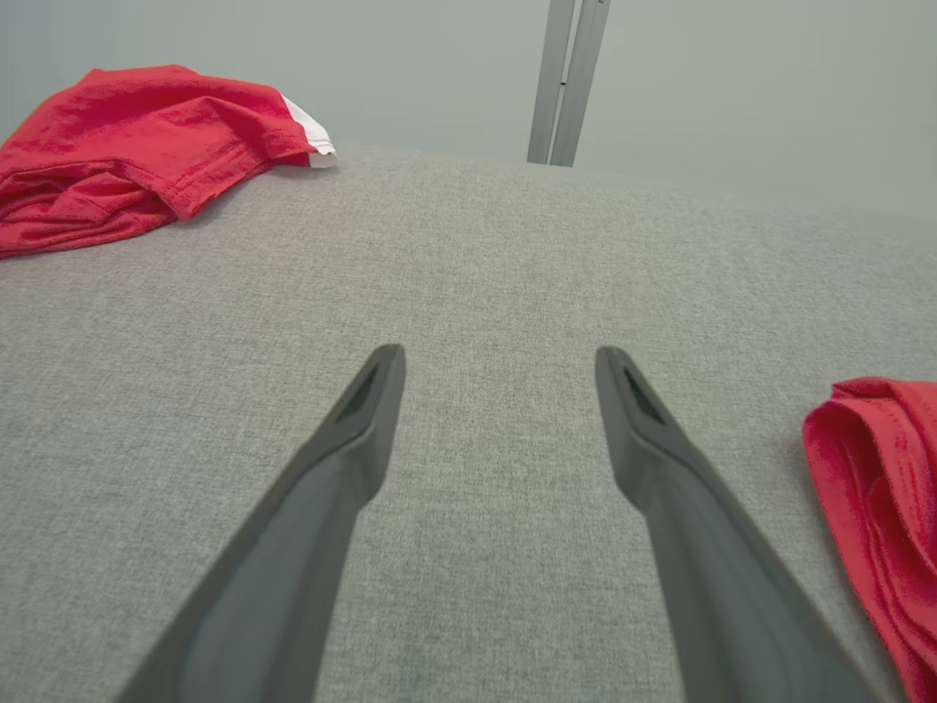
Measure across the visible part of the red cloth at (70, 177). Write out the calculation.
True span ≈ 8.3 cm
Opposite edges: (42, 104), (96, 243)
Span in the image = √((96 - 42)² + (243 - 104)²) = 149 px
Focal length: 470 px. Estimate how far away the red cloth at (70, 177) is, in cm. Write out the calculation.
Distance from the camera = focal length × true span / span in the image = 470 × 8.3 / 149 = 26.2 cm
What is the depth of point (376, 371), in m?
0.094
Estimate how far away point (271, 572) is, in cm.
6.0
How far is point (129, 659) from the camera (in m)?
0.132
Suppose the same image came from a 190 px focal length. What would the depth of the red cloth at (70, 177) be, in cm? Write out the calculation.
Distance from the camera = focal length × true span / span in the image = 190 × 8.3 / 149 = 10.6 cm
